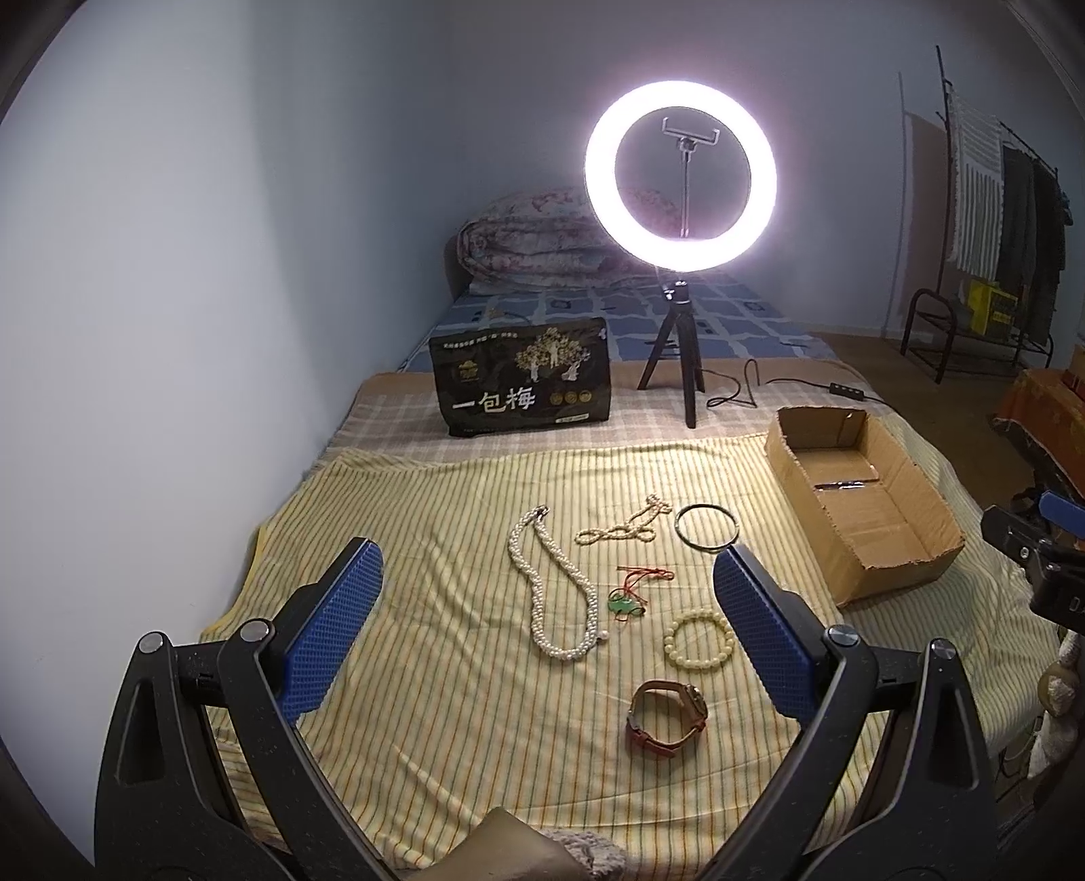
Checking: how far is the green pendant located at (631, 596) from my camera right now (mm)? 350 mm.
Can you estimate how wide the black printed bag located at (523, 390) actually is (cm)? 14.6 cm.
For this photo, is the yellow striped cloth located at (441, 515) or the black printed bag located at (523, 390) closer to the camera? The yellow striped cloth.
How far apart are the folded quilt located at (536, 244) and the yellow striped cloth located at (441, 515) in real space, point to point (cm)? 101.7 cm.
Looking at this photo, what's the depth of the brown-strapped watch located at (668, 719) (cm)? 24.9 cm.
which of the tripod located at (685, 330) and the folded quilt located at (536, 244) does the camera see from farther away The folded quilt.
